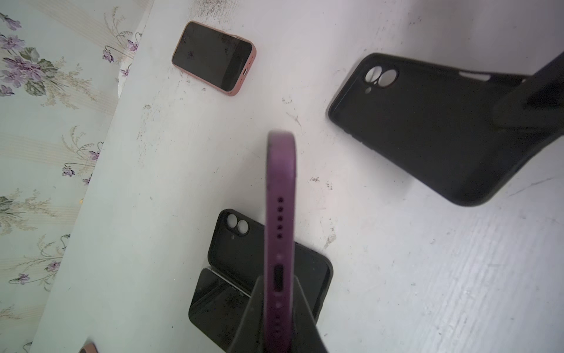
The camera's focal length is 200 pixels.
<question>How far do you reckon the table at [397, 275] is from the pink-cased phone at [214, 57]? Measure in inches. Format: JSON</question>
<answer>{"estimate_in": 14}</answer>
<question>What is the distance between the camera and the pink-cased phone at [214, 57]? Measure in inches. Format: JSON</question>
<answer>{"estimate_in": 12}</answer>
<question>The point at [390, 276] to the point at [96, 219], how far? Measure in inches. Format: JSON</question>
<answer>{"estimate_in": 20}</answer>
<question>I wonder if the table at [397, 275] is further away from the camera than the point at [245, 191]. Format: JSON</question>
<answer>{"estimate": false}</answer>
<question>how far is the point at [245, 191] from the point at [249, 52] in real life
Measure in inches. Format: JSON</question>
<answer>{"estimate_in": 7}</answer>
